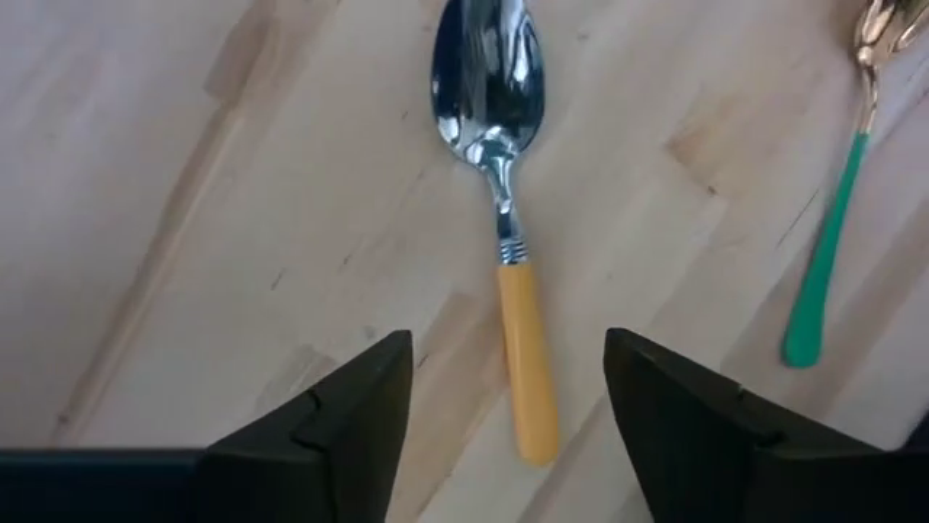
quick check: the yellow handle at column 529, row 363 left or right of the tool tip Right.
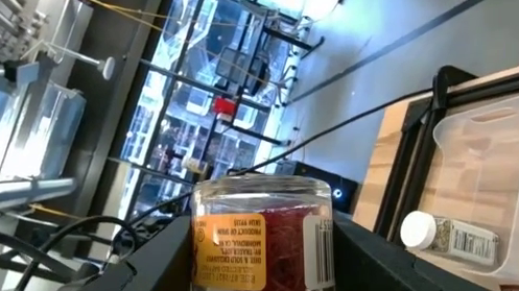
quick check: the white tray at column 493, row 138 left or right of the tool tip Right.
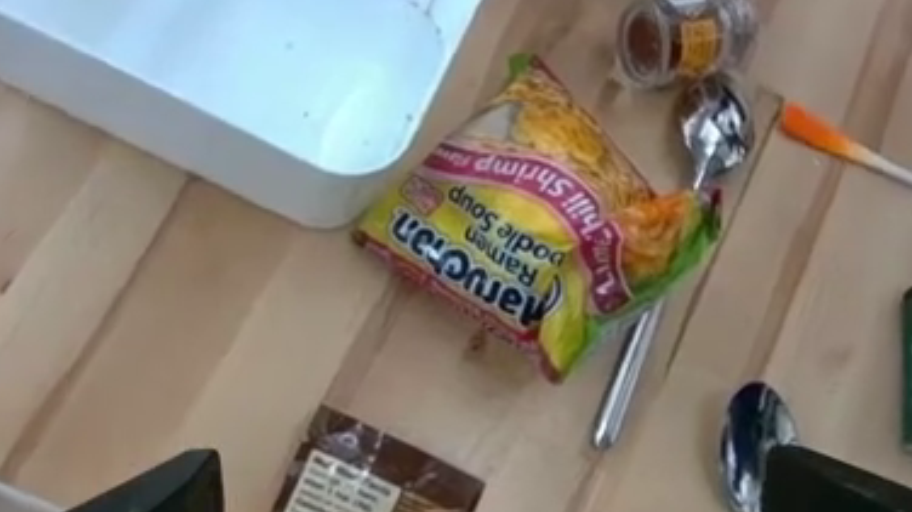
quick check: the ramen packet left or right of the tool tip Right.
